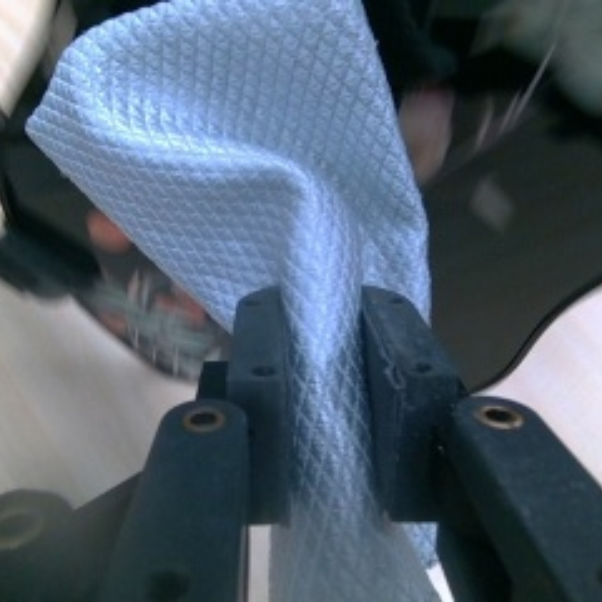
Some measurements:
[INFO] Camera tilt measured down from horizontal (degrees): 67°
